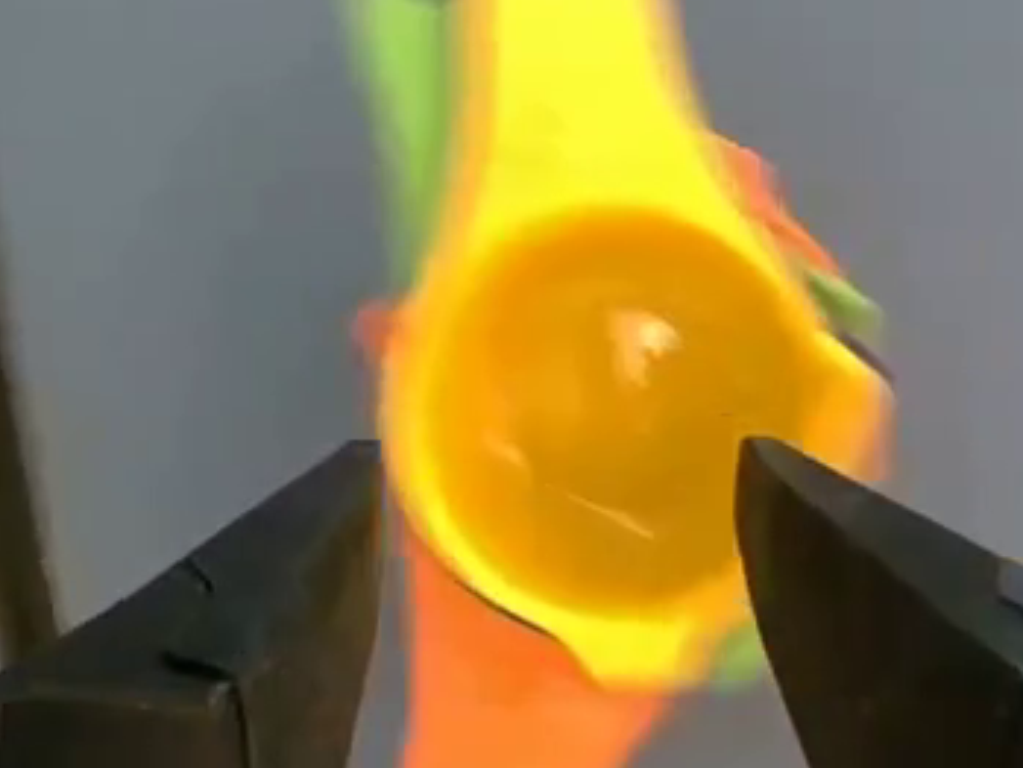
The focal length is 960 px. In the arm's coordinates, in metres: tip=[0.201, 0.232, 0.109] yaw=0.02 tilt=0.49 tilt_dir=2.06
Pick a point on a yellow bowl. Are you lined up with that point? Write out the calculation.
Yellow bowl: at (584, 405)
Where the gripper would land: (638, 466)
Gap right in the image: about -0.009 m
Gap up in the image: about 0.011 m
Image right, in the arm's axes = (cos(yaw), sin(yaw)) = (cos(0.02), sin(0.02)) = (1.000, 0.020)
Image up, in the arm's axes = (-sin(yaw), cos(yaw)) = (-0.020, 1.000)
Move = gap right * image right + gap up * image up = -0.009 * (1.000, 0.020) + 0.011 * (-0.020, 1.000) = (-0.009, 0.011) m
New position = tip + move = (0.201, 0.232) + (-0.009, 0.011) = (0.192, 0.243) m
Distance to move = sqrt((-0.009)^2 + 0.011^2) = 0.014 m
Lined up (within 0.02 m)? 0.014 < 0.02, so yes
